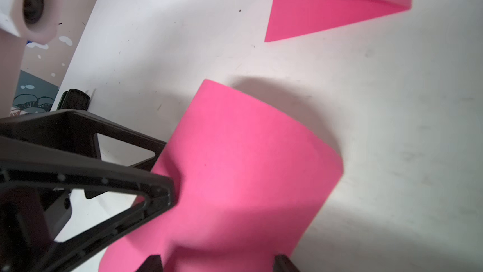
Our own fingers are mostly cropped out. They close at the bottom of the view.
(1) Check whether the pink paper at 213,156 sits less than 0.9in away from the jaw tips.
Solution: No
